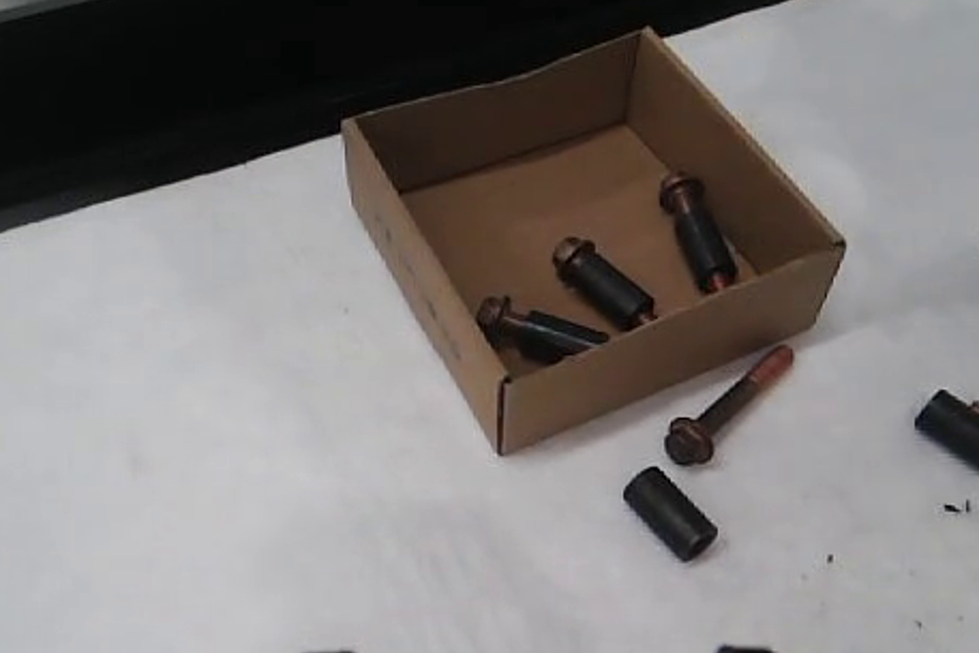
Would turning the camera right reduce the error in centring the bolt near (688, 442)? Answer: yes
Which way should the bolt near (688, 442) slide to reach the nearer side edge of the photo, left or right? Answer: right
